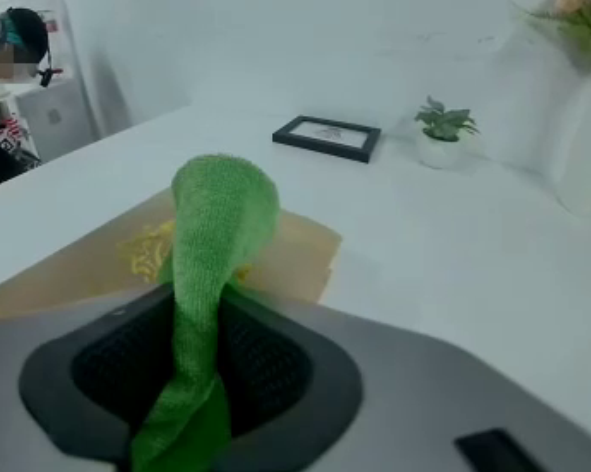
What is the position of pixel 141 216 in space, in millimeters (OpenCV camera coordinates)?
(-120, -10, 182)

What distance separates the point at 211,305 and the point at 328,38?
1.495ft

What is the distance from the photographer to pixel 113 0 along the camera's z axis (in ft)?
1.396

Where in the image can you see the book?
(77, 272)

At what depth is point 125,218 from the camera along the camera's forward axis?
178 millimetres

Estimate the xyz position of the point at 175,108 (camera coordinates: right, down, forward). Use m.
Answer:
(-0.323, -0.350, 0.604)

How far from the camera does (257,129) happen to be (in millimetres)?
451

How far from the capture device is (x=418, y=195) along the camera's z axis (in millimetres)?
321

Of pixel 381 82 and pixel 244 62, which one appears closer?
pixel 381 82

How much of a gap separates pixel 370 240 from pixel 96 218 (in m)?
0.291

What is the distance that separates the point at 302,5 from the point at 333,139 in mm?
241

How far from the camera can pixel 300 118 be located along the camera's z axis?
18.13 inches

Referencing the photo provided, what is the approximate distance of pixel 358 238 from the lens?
263 millimetres

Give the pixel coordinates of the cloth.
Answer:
(213, 228)

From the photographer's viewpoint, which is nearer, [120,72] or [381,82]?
[381,82]

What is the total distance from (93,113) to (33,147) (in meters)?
0.326

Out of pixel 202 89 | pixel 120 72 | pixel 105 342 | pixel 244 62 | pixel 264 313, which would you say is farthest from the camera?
pixel 120 72

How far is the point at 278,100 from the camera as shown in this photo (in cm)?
47.8

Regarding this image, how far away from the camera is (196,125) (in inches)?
18.05
